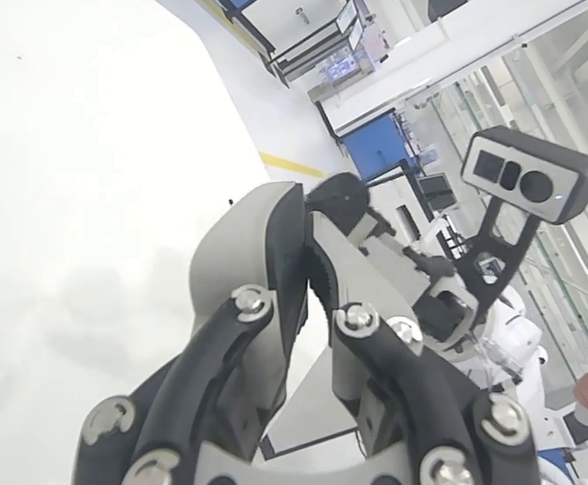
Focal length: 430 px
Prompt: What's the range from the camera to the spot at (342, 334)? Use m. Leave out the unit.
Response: 0.089

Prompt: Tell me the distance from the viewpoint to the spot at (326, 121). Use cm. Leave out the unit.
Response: 467.0

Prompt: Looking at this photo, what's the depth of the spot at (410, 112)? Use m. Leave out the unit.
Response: 4.664

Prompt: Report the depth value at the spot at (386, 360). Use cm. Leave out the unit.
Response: 8.2

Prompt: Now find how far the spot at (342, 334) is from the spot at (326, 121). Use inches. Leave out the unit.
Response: 190.3

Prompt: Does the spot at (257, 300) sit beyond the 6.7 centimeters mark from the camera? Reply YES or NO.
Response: YES

